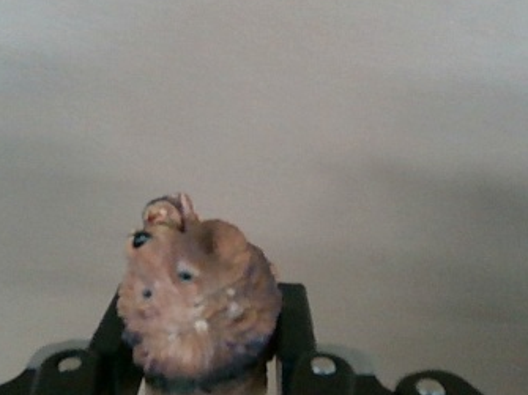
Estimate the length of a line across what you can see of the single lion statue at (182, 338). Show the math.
True span ≈ 3.0 cm
Edge pixels: (123, 338), (271, 338)
Span in pixels = 271 - 123 = 148 px
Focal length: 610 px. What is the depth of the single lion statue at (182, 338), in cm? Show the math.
Depth = focal length · true span / span in pixels = 610 · 3.0 / 148 = 12.4 cm
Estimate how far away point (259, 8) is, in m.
0.339
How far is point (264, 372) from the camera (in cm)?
13.1
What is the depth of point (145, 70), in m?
0.345
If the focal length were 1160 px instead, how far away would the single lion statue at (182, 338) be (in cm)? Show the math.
Depth = focal length · true span / span in pixels = 1160 · 3.0 / 148 = 23.5 cm
